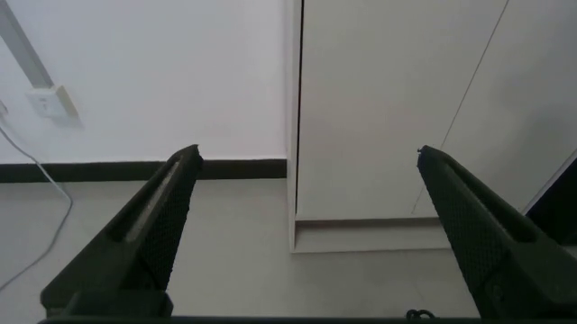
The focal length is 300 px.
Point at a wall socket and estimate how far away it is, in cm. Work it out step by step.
Pixel: (50, 102)
Opposite edges: (49, 88), (52, 117)
Span in pixels = √((52 − 49)² + (117 − 88)²) = 29 px
True span ≈ 6.9 cm
Distance from the camera = focal length × true span ÷ span in pixels = 300 × 6.9 ÷ 29 = 71.4 cm
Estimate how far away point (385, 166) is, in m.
0.519
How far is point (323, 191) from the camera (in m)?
0.548
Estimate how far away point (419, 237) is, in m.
0.706
